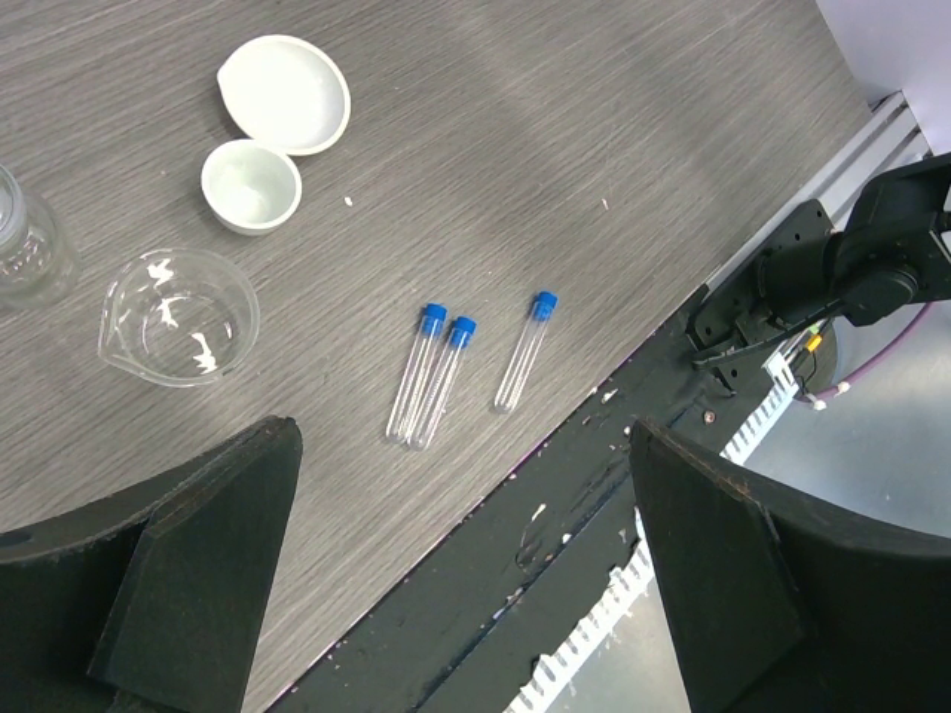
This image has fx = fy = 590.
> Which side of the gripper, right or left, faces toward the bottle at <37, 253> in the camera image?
left
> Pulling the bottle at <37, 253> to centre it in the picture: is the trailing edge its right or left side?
left
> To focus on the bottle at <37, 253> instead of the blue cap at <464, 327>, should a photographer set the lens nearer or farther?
nearer
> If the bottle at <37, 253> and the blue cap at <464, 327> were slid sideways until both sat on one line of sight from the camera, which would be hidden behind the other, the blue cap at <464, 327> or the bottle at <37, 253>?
the blue cap
